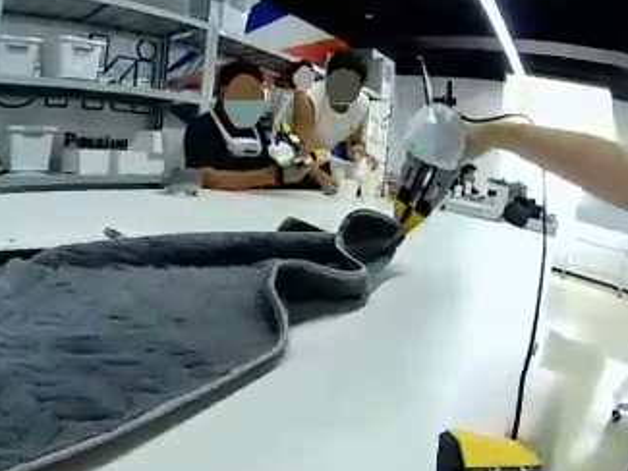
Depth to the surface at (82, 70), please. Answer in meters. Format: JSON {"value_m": 2.12}
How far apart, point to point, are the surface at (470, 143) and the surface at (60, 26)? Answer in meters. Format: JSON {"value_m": 3.21}
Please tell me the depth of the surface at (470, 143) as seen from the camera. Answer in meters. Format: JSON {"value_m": 0.53}
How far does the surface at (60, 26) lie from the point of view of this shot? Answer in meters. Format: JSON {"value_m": 2.41}
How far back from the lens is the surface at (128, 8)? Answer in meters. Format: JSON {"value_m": 2.40}
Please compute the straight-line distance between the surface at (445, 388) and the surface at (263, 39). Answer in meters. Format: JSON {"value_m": 5.03}
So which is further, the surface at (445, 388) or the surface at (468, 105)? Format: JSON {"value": "surface at (468, 105)"}
